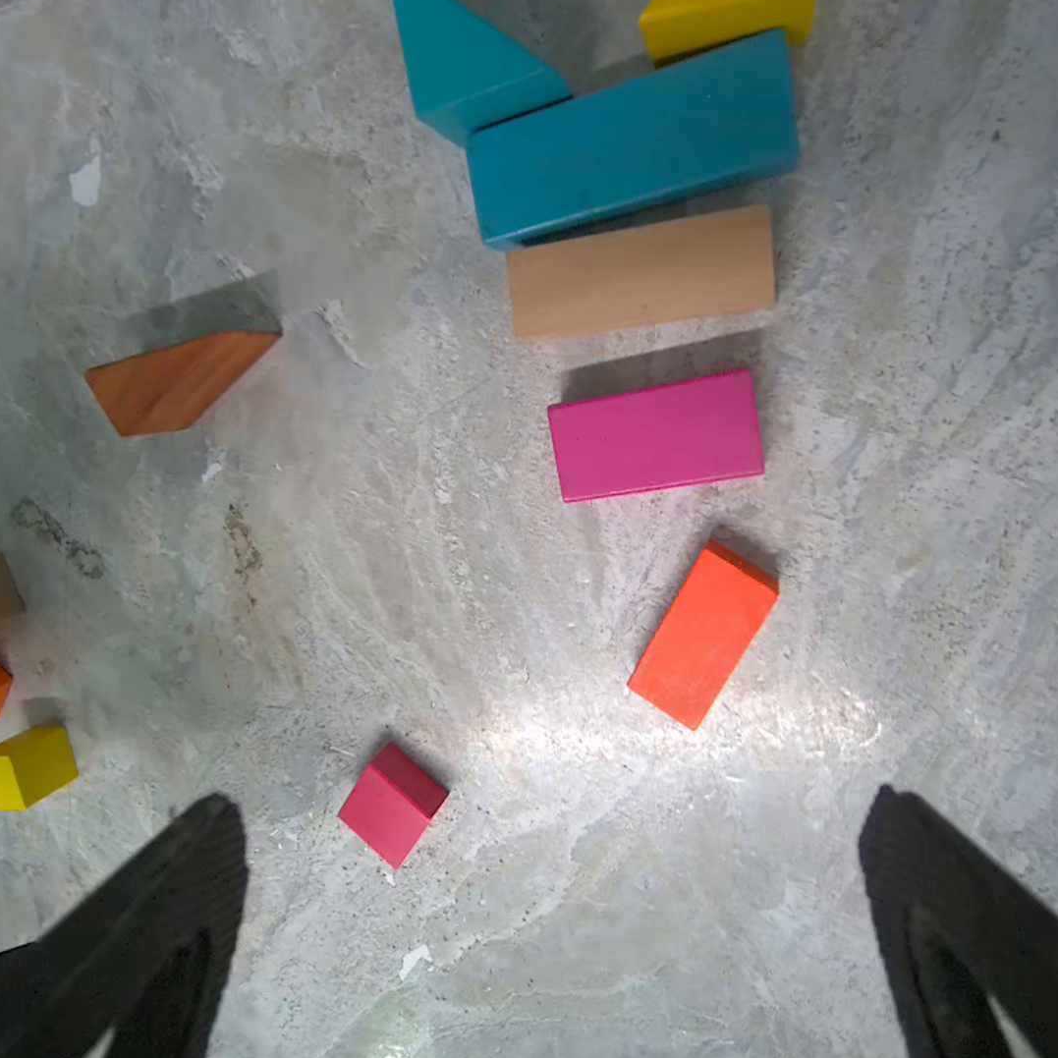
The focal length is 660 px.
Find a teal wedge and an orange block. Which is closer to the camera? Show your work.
Teal wedge: pixel (463, 59), depth ~ 17.9 cm
Orange block: pixel (700, 635), depth ~ 20.1 cm
Compare the depths: 17.9 < 20.1
Closer to the camera: teal wedge
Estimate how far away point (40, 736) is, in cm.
29.2
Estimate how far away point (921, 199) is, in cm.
17.7
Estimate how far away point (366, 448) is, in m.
0.23
